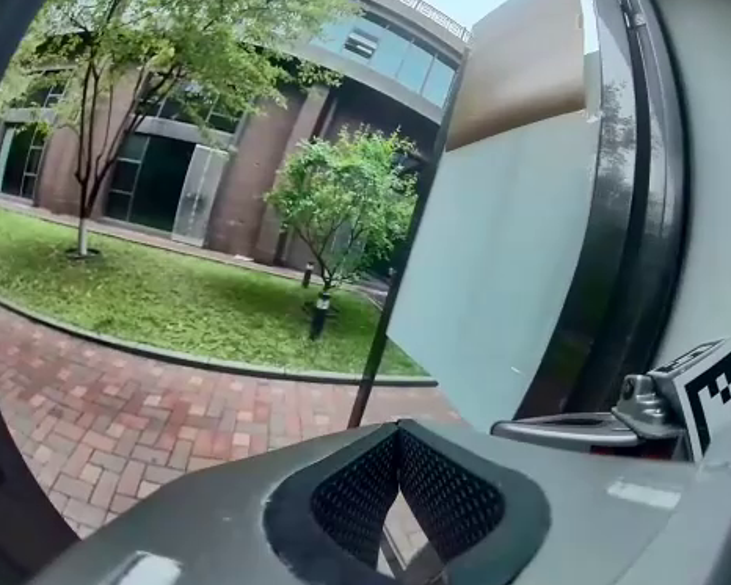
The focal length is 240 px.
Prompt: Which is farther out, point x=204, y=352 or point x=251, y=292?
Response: point x=251, y=292

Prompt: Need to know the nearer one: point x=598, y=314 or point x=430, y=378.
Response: point x=598, y=314

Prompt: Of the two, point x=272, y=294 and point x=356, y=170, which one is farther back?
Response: point x=272, y=294

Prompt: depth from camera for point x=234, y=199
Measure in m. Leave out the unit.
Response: 5.85

